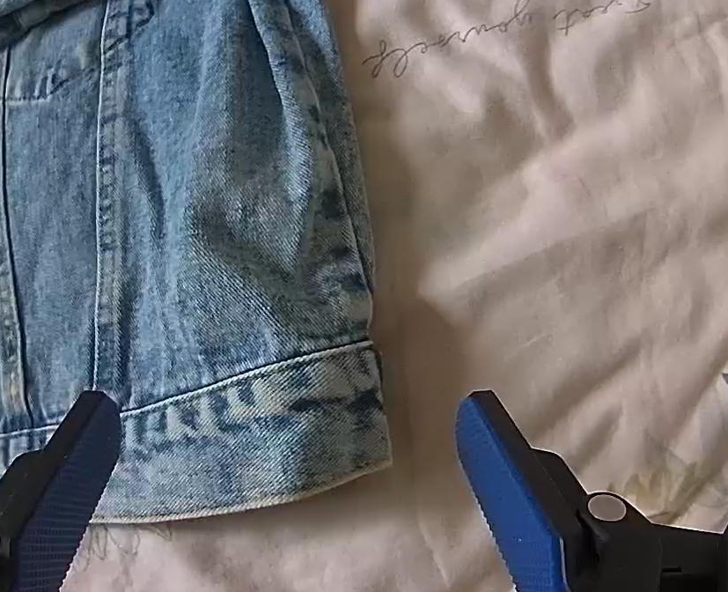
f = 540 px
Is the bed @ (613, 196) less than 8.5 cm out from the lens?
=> no
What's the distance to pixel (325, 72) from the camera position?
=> ~20.7 cm
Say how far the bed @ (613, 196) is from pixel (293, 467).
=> ~16.1 cm
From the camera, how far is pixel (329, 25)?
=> ~21.1 cm
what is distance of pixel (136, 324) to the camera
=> ~20.5 cm
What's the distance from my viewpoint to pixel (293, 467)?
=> ~16.5 cm
